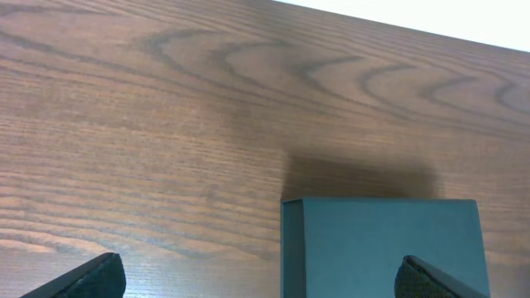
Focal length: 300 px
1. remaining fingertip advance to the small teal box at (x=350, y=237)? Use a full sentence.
The axial distance from the jaws to the small teal box at (x=350, y=237) is 15.7 centimetres.
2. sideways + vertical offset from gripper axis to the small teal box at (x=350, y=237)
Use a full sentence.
The sideways and vertical offset from the gripper's axis to the small teal box at (x=350, y=237) is 9.0 centimetres to the right and 11.8 centimetres down.
